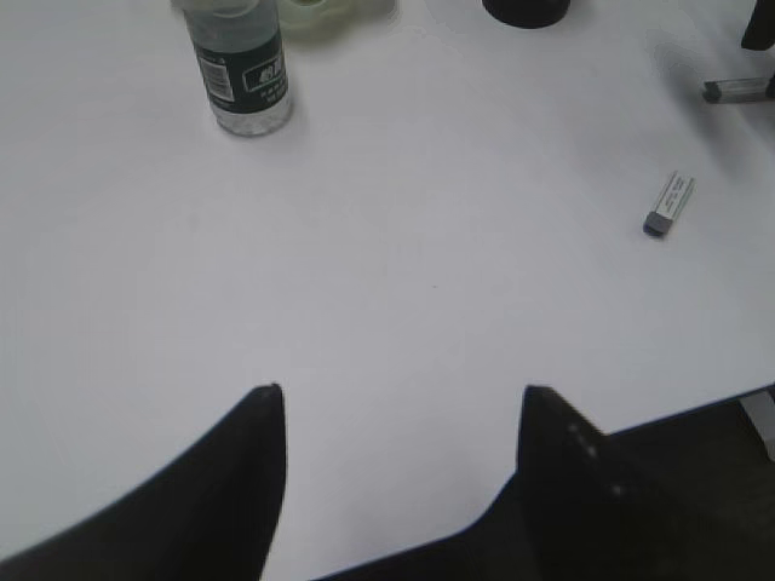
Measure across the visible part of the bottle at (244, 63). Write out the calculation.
Actual size ~ 5.4 cm
Edges: (201, 70), (283, 58)
Apparent size = sqrt((283 - 201)**2 + (70 - 58)**2) = 83 px
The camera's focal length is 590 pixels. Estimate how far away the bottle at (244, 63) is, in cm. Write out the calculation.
Depth = focal length * actual size / apparent size = 590 * 5.4 / 83 = 38.4 cm
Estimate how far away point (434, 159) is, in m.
0.435
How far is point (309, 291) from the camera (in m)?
0.375
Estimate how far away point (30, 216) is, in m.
0.398
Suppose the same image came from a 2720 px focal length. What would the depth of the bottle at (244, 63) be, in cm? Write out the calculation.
Depth = focal length * actual size / apparent size = 2720 * 5.4 / 83 = 177.0 cm
